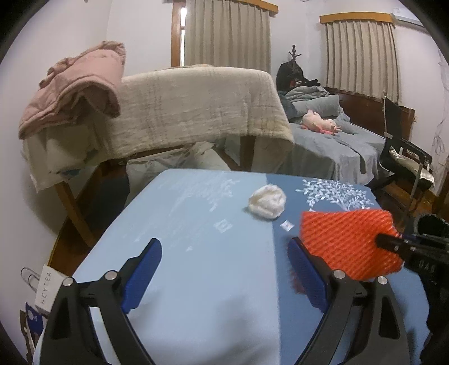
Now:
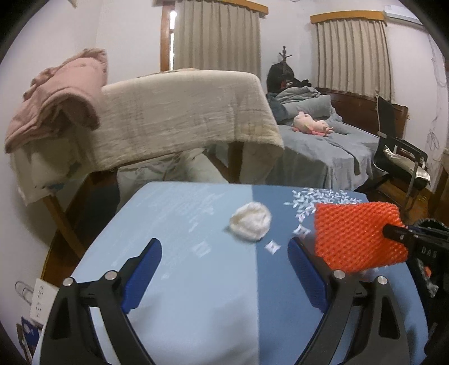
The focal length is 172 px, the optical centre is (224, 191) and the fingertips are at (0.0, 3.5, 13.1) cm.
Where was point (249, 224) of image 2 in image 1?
[267, 203]
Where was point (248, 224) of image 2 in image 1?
[266, 203]
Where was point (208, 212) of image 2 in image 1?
[227, 194]
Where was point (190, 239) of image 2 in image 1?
[210, 218]
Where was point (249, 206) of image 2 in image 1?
[266, 188]
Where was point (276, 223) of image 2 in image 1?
[289, 206]
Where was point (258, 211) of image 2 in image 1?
[275, 192]
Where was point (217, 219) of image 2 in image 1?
[235, 201]
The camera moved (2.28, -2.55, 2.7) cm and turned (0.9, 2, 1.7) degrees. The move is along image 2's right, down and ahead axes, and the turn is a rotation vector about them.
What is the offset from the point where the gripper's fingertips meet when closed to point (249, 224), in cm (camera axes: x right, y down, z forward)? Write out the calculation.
In image 1: (267, 203)
Lens distortion: small
With the camera's turn undone = (267, 203) rotated by (-0.9, -2, -1.7) degrees = (261, 204)
Shift in y = 204 - 224 = -20 px
Pixels from centre = 204 - 191 = 13 px
Depth = (focal length * move down - pixels from centre * move ahead) / shift = (172 * (-2.55) - 13 * 2.7) / (-20) = (-438.6 - 35.1) / (-20) = -473.7 / (-20) = 23.7 cm
Right of the camera = (x - centre x) * depth / focal length = (249 - 224) * 23.7 / 172 = 3.4 cm
Down from the camera = (y - centre y) * depth / focal length = (224 - 191) * 23.7 / 172 = 4.5 cm
Offset = (right, down, depth) - fingertips = (3.4, 4.5, 23.7) - (0.0, 3.5, 13.1) = (3.4, 1.0, 10.6) cm
Between the fingers? no
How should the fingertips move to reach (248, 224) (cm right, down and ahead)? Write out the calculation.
In image 1: (266, 203)
Lens distortion: small
With the camera's turn undone = (266, 203) rotated by (-0.9, -2, -1.7) degrees = (260, 204)
Shift in y = 204 - 224 = -20 px
Pixels from centre = 204 - 191 = 13 px
Depth = (focal length * move down - pixels from centre * move ahead) / shift = (172 * (-2.55) - 13 * 2.7) / (-20) = (-438.6 - 35.1) / (-20) = -473.7 / (-20) = 23.7 cm
Right of the camera = (x - centre x) * depth / focal length = (248 - 224) * 23.7 / 172 = 3.3 cm
Down from the camera = (y - centre y) * depth / focal length = (224 - 191) * 23.7 / 172 = 4.5 cm
Offset = (right, down, depth) - fingertips = (3.3, 4.5, 23.7) - (0.0, 3.5, 13.1) = (3.3, 1.0, 10.6) cm
Between the fingers? no
